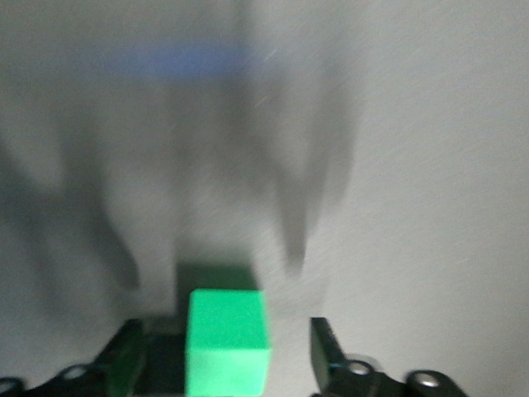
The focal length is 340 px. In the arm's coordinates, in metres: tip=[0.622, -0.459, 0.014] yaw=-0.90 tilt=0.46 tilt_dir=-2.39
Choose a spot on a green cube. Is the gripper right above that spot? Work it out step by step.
Green cube: pixel (227, 344)
Spot straight below the gripper: (227, 345)
Gap right in the image ≈ 0.001 m
Gap up in the image ≈ 0.024 m
Image right, in the arm's axes = (cos(yaw), sin(yaw)) = (cos(-0.90), sin(-0.90)) = (0.622, -0.783)
Image up, in the arm's axes = (-sin(yaw), cos(yaw)) = (0.783, 0.622)
Move = gap right × image right + gap up × image up = 0.001 × (0.622, -0.783) + 0.024 × (0.783, 0.622) = (0.019, 0.014) m
New position = tip + move = (0.622, -0.459) + (0.019, 0.014) = (0.641, -0.445) m
Distance to move = √(0.019² + 0.014²) = 0.024 m
Lined up (within 0.02 m)? 0.024 ≥ 0.02, so no
